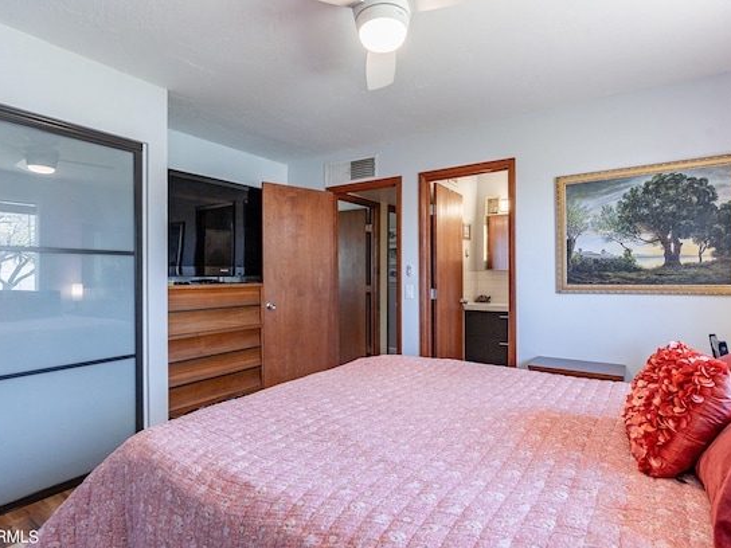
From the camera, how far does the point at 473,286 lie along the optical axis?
194 inches

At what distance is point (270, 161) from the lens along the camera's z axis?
172 inches

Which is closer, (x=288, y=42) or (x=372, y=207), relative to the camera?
(x=288, y=42)

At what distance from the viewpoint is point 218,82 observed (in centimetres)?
260

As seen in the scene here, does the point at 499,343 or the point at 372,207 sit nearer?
the point at 499,343

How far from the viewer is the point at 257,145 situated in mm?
3857

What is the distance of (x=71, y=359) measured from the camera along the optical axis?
2316mm

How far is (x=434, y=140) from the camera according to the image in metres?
3.50

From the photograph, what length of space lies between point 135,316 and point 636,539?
2.69m

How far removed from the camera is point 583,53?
2.20 meters

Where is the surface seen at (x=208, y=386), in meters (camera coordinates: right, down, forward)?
(-1.29, 0.93, 3.34)

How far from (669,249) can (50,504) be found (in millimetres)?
3939

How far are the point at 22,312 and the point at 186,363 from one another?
4.15 ft

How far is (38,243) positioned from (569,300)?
334cm

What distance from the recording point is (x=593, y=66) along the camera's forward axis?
2341 millimetres

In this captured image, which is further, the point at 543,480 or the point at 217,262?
the point at 217,262

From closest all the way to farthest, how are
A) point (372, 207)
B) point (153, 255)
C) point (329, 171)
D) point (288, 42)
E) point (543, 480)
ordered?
1. point (543, 480)
2. point (288, 42)
3. point (153, 255)
4. point (329, 171)
5. point (372, 207)

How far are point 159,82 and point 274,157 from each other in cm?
170

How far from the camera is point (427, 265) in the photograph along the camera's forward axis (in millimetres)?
3575

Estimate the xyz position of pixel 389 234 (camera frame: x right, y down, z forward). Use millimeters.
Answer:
(326, -541, 5494)

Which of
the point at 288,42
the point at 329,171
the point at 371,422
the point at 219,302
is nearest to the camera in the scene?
the point at 371,422

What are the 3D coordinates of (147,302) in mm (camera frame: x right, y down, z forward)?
(-1409, 188, 2622)

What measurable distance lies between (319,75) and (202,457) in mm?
2219
